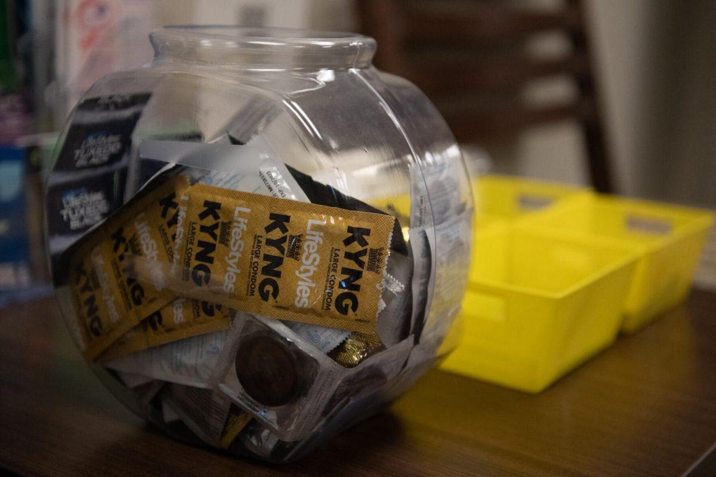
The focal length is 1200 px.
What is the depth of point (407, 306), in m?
0.631
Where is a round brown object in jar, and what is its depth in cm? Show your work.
Position in the image: (267, 370)
Edges: (248, 338), (286, 402)
Apparent span = sqrt((286 - 248)**2 + (402 - 338)**2) = 74 px
Actual span ~ 3.8 cm
Distance = focal length * actual span / apparent span = 1200 * 3.8 / 74 = 61.6 cm
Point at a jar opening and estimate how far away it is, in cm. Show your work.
Position in the image: (261, 46)
Edges: (151, 42), (373, 50)
Apparent span = sqrt((373 - 151)**2 + (50 - 42)**2) = 222 px
Actual span ~ 12.1 cm
Distance = focal length * actual span / apparent span = 1200 * 12.1 / 222 = 65.4 cm
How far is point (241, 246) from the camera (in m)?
0.611
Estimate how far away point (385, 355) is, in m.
0.630
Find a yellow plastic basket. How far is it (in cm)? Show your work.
Position in the image: (538, 305)
Edges: (447, 369), (622, 247)
Apparent span = sqrt((622 - 447)**2 + (369 - 247)**2) = 213 px
Actual span ~ 13.7 cm
Distance = focal length * actual span / apparent span = 1200 * 13.7 / 213 = 77.2 cm
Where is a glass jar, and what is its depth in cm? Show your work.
Position in the image: (272, 155)
Edges: (240, 30), (275, 459)
Apparent span = sqrt((275 - 240)**2 + (459 - 30)**2) = 430 px
Actual span ~ 23.2 cm
Distance = focal length * actual span / apparent span = 1200 * 23.2 / 430 = 64.7 cm
